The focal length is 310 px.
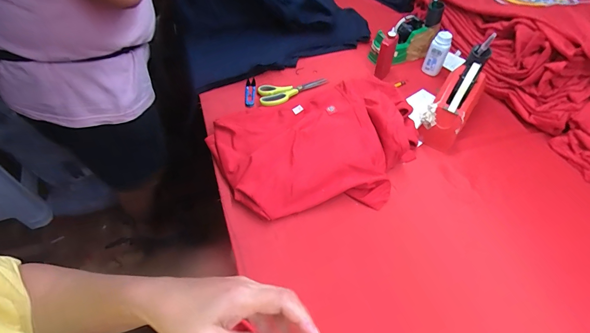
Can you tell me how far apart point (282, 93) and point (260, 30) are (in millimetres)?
514

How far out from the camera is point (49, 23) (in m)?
0.53

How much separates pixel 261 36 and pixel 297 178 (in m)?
0.80

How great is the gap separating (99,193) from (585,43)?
158.3cm

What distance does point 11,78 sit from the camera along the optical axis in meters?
0.57

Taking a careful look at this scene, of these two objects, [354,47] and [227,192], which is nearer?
[227,192]

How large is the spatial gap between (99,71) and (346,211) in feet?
1.84

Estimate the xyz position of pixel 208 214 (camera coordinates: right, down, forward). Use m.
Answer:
(-0.438, 0.239, 1.542)

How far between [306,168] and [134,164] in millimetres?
470

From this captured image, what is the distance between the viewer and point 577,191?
0.59m

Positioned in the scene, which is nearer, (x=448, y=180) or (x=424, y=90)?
(x=448, y=180)

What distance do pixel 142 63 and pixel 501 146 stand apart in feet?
2.70

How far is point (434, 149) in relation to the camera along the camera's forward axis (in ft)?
2.07

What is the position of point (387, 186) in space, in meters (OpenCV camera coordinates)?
(0.167, 0.036, 0.555)

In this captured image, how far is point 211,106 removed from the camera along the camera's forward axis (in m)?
0.74

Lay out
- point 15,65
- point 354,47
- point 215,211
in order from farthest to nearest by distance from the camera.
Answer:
point 215,211 → point 354,47 → point 15,65

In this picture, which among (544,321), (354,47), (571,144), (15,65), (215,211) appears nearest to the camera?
(544,321)

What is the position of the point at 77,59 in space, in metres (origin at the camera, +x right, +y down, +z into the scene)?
(-0.425, -0.208, 0.597)

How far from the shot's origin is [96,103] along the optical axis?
0.64 meters

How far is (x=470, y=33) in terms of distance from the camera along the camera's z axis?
81.5cm

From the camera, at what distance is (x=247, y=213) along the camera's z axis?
53.0cm

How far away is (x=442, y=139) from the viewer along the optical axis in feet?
2.01

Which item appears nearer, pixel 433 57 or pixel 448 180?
pixel 448 180
